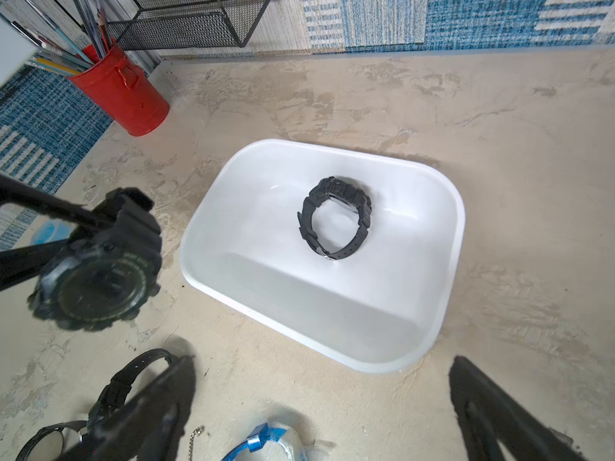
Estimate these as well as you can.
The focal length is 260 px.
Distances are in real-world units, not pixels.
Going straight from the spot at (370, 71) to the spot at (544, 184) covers 28.2 cm.
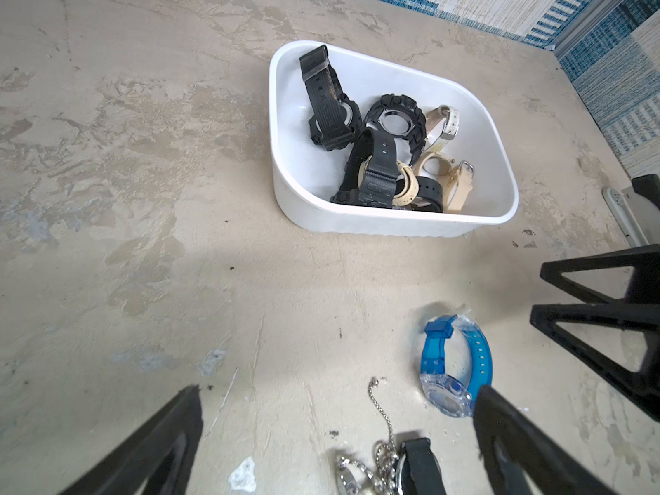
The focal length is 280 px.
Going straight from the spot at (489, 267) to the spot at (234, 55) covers 35.5 cm.
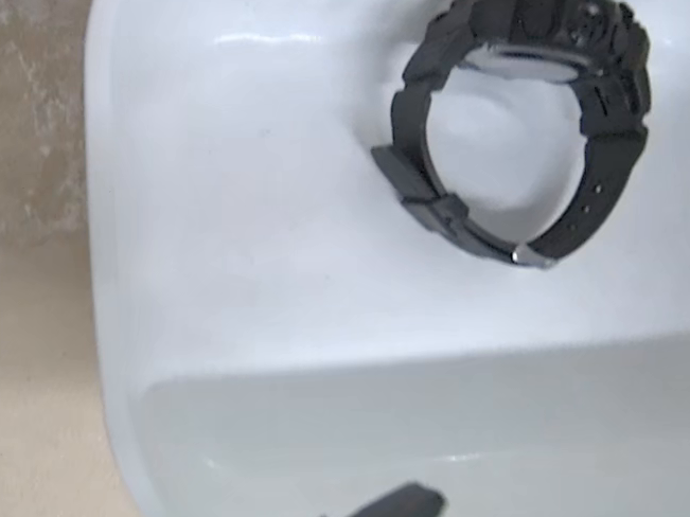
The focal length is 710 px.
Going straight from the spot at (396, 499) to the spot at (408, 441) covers 14.6 cm.
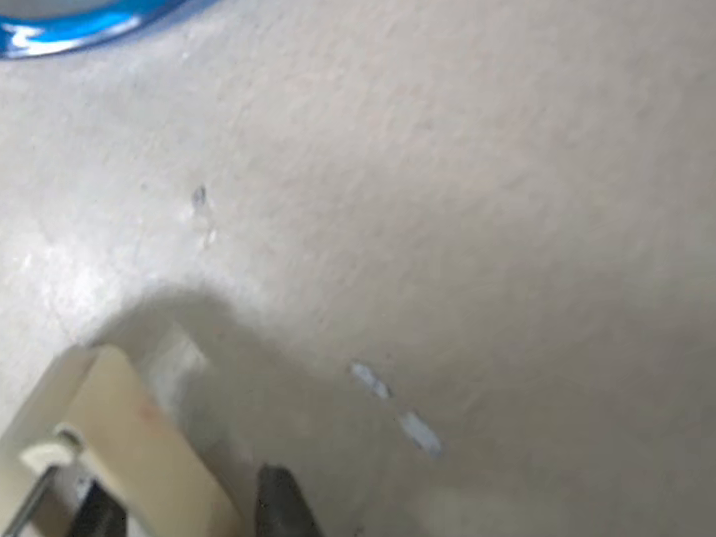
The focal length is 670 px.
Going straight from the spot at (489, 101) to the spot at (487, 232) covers 1.7 cm.
